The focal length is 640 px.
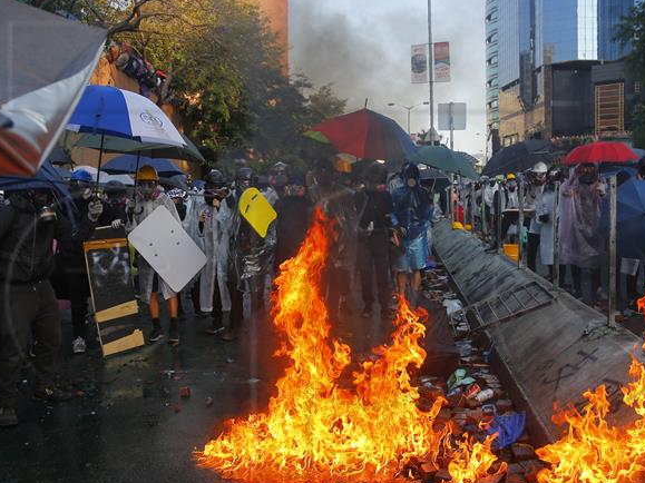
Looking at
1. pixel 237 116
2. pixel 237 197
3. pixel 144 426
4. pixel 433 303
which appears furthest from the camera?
pixel 237 116

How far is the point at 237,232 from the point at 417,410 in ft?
13.3

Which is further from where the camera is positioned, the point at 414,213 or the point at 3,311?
the point at 414,213

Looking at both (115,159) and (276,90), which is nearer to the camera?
(115,159)

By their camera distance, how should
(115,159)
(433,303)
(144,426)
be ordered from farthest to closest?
(115,159) → (433,303) → (144,426)

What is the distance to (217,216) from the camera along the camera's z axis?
8.63m

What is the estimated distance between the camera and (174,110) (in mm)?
32467

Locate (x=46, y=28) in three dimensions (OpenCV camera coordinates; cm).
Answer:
(-93, -72, 222)

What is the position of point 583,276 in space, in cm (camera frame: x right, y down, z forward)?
(378, 51, 909)

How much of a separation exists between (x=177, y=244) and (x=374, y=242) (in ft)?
9.42

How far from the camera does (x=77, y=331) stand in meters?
7.79

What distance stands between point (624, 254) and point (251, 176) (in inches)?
196

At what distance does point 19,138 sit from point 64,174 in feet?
33.9

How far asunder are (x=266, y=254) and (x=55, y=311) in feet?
10.5

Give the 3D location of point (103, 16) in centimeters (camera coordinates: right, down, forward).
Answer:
(-671, -691, 2011)

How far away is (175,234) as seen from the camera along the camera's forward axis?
804 cm

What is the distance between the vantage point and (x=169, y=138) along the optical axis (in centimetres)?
709

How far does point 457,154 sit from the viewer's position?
14.2 metres

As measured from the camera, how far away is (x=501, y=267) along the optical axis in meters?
10.1

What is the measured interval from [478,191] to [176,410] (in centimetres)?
1370

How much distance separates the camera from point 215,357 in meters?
7.51

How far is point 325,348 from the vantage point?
6119mm

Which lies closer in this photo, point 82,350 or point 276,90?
point 82,350
